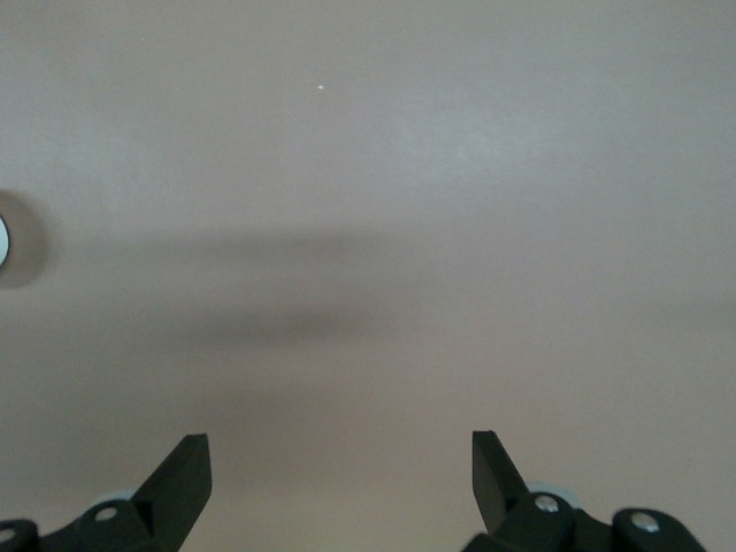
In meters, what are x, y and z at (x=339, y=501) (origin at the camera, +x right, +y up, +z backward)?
(-0.042, -0.301, -0.595)

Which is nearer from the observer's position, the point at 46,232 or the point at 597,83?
the point at 597,83

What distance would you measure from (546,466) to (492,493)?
0.518m

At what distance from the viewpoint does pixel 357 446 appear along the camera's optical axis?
0.576 meters

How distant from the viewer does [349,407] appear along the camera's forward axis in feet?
1.855

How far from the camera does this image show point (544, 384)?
0.546 meters

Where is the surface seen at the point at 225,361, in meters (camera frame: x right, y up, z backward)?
(-0.183, -0.106, -0.560)

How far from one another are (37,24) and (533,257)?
610mm

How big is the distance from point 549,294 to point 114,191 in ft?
1.727

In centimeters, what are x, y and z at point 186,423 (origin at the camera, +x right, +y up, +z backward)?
(-24.1, -19.2, -58.0)

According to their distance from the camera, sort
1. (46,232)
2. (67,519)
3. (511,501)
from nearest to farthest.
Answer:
(511,501) < (46,232) < (67,519)

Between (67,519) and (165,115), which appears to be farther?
(67,519)

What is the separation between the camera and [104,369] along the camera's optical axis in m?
0.570

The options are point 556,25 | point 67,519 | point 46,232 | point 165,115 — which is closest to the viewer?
point 556,25

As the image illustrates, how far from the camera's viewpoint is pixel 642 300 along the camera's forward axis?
1.703 ft

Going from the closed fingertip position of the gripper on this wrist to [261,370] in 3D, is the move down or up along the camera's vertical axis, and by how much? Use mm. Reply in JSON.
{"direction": "down", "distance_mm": 58}

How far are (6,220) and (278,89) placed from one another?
1.211ft

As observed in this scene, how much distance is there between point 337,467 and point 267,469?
0.094m

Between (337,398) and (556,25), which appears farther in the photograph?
(337,398)

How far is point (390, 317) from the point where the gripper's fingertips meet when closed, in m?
0.376

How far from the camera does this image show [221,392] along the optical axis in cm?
56.9

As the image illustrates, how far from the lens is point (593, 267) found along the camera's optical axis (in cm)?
51.4

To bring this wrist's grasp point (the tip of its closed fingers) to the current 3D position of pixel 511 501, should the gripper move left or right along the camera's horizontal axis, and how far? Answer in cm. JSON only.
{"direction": "right", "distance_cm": 4.7}

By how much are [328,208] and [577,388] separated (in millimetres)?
374

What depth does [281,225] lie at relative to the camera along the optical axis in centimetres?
52.0

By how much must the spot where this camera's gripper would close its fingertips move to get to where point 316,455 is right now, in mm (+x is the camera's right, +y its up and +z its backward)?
(-60, -174, -418)

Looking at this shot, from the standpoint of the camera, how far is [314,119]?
492 millimetres
